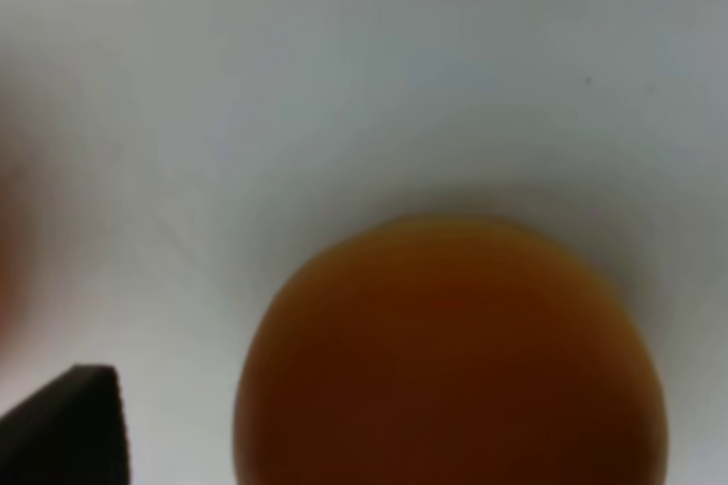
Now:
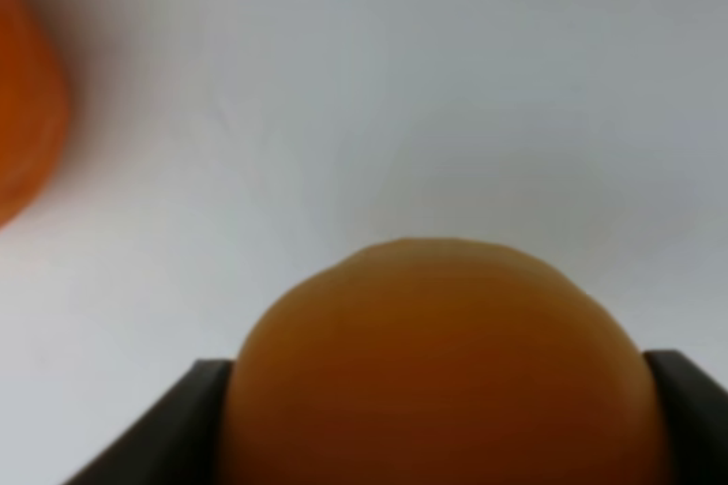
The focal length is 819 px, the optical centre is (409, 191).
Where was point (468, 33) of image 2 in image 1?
[450, 48]
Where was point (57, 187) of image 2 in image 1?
[9, 354]
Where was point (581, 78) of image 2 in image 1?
[607, 68]
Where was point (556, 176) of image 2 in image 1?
[606, 197]
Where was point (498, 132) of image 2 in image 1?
[518, 161]
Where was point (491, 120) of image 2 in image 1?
[506, 148]
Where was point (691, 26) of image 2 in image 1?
out of view
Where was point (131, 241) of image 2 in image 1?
hidden
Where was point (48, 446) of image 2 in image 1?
out of view
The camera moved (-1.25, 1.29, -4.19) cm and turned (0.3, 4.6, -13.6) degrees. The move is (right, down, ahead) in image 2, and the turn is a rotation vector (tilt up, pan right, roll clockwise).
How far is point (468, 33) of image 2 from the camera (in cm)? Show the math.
Same point in image 1: (450, 48)
Lens distortion: small
Corrected for the turn = (450, 48) rotated by (-0.3, -4.6, 13.6) degrees = (417, 59)
Parallax in x = 417 - 468 = -51 px
Pixels from centre = 417 - 409 = 8 px
Depth = (focal length * move right - pixels from centre * move ahead) / parallax = (819 * (-1.25) - 8 * (-4.19)) / (-51) = (-1023.75 - (-33.52)) / (-51) = -990.23 / (-51) = 19.4 cm
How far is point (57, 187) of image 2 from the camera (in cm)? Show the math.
Same point in image 1: (9, 354)
Lens distortion: small
Corrected for the turn = (9, 354) rotated by (-0.3, -4.6, 13.6) degrees = (-105, 255)
Parallax in x = -105 - 57 = -162 px
Pixels from centre = -105 - 409 = -514 px
Depth = (focal length * move right - pixels from centre * move ahead) / parallax = (819 * (-1.25) - (-514) * (-4.19)) / (-162) = (-1023.75 - 2153.66) / (-162) = -3177.41 / (-162) = 19.6 cm
